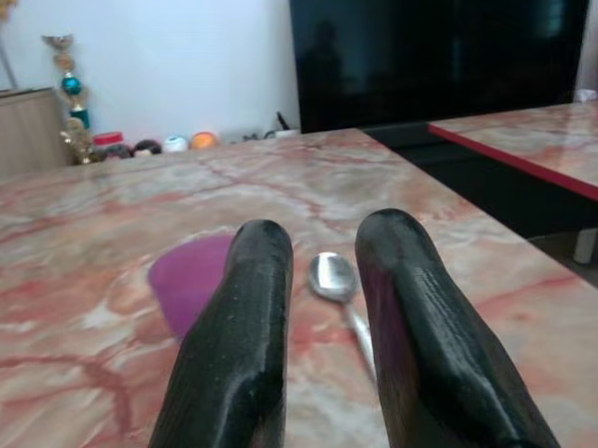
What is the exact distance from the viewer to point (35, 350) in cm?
33.3

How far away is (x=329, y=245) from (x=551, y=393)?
0.246m

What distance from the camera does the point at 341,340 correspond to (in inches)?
12.05

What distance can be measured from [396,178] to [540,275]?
303 mm

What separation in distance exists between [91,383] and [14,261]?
0.304 m

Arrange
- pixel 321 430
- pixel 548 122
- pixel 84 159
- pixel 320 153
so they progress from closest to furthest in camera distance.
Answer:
pixel 321 430 → pixel 320 153 → pixel 548 122 → pixel 84 159

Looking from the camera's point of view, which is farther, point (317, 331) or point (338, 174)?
point (338, 174)

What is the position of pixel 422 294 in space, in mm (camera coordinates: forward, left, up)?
(68, -21, -12)

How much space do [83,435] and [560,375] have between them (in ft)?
0.987

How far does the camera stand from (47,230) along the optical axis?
591 millimetres

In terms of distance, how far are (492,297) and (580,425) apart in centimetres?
12.2

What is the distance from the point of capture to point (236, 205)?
59.0 cm

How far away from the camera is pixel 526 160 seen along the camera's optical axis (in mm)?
688

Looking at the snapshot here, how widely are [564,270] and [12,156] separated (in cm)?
130.8

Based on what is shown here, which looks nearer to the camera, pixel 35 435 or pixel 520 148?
pixel 35 435

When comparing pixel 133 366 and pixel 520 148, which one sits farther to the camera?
pixel 520 148

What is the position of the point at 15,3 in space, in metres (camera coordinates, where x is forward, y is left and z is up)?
(1.306, 0.923, 0.718)

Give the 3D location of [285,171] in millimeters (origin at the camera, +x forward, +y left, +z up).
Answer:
(721, 23, 92)

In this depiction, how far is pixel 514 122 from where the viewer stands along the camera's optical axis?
0.951 meters

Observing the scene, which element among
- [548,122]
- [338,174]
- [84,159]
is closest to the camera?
[338,174]

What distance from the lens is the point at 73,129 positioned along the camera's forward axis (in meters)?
1.378

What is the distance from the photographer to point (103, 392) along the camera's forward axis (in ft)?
0.926

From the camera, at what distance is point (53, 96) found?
140.8 cm
